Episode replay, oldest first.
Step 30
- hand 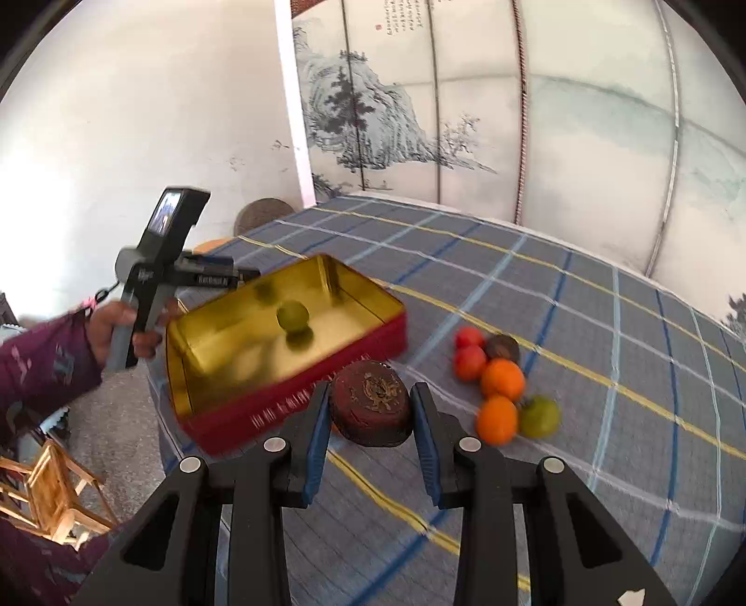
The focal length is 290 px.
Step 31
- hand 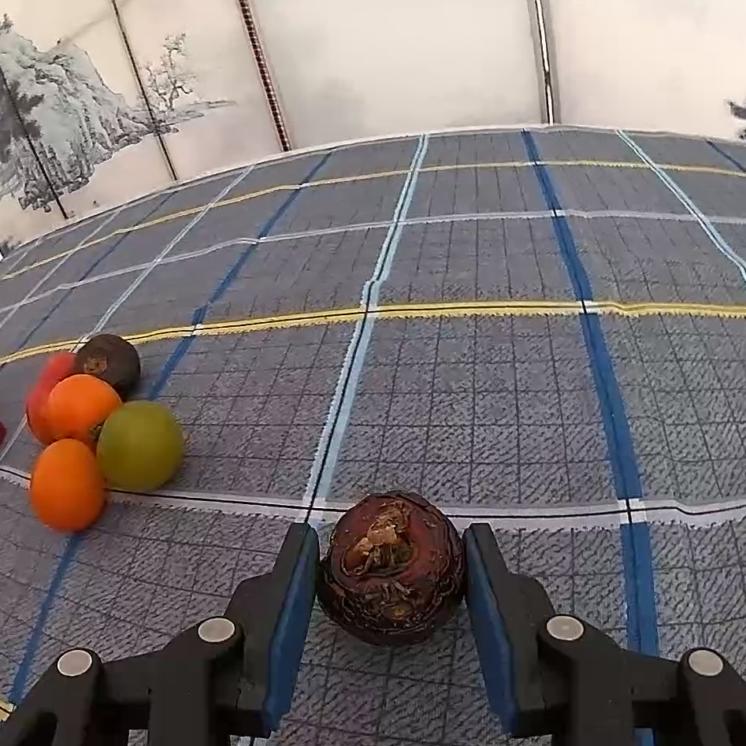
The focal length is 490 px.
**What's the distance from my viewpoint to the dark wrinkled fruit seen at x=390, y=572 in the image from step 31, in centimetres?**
Approximately 10.4 centimetres

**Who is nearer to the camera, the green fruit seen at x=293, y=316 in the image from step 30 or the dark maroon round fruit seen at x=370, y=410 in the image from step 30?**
The dark maroon round fruit

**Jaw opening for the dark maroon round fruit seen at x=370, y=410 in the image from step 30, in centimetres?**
Approximately 3.1 centimetres

